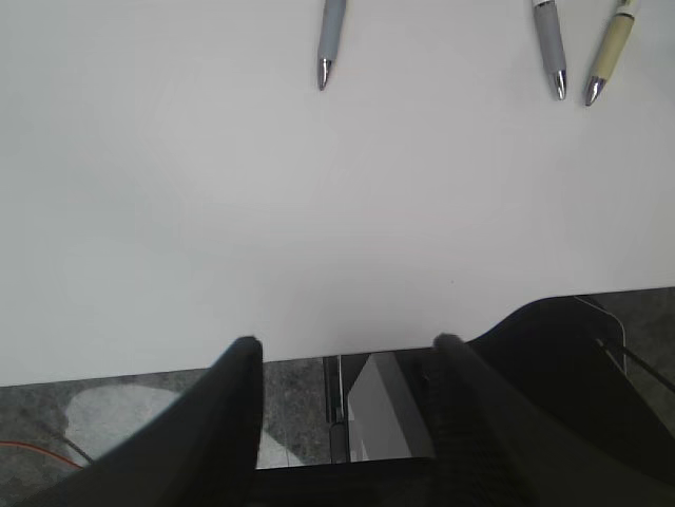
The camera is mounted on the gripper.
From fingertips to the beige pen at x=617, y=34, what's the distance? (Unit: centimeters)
about 28.7 cm
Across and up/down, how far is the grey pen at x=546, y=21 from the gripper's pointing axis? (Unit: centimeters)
right: 11.7 cm, up: 8.0 cm
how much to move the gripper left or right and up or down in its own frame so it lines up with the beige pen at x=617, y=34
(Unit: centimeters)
right: 15.9 cm, up: 7.3 cm
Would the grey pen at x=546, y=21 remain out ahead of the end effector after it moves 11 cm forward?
yes
